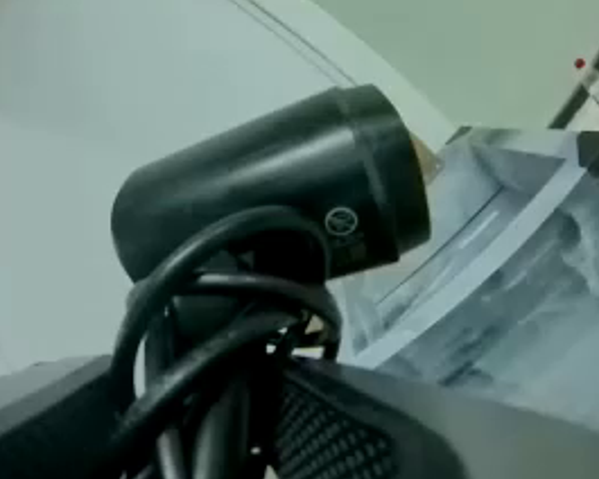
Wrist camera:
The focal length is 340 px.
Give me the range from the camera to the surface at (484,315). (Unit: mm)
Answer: 433 mm
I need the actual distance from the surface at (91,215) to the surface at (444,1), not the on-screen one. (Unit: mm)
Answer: 1324 mm
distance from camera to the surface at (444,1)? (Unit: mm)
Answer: 918 mm
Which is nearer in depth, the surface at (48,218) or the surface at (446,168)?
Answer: the surface at (446,168)
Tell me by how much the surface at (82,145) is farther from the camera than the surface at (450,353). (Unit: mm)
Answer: 445 mm
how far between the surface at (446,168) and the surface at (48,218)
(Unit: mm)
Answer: 1220 mm
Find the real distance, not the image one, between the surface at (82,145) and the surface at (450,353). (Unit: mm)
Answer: 1082 mm
